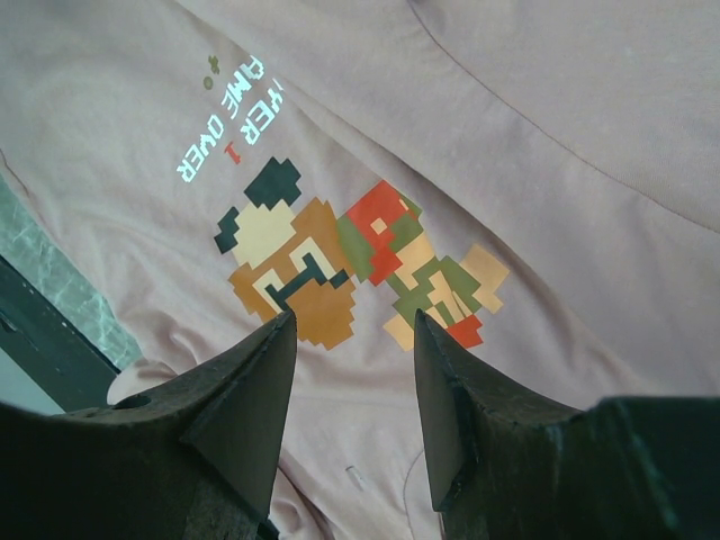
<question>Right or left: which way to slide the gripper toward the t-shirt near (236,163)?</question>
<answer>Left</answer>
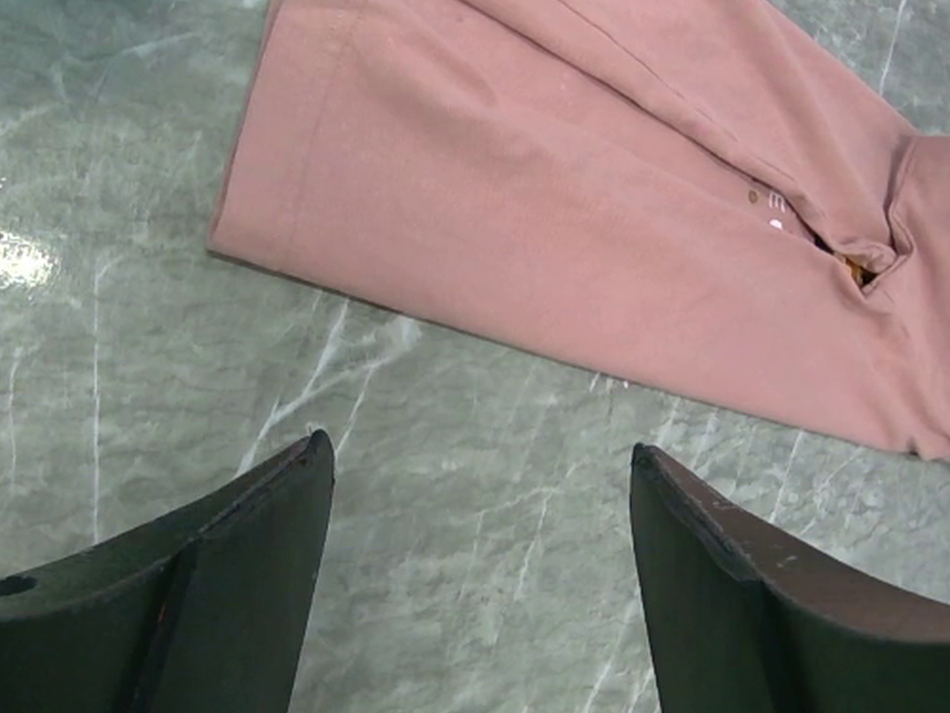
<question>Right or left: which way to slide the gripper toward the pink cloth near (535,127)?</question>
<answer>Right</answer>
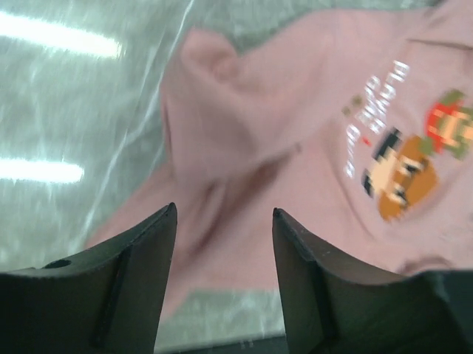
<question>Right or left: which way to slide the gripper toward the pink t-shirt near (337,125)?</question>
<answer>Right</answer>
